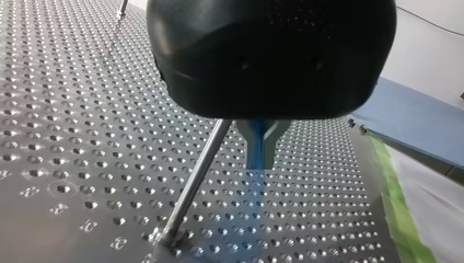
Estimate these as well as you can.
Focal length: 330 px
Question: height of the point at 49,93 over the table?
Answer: 0.0 cm.

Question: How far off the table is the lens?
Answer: 15.0 cm.

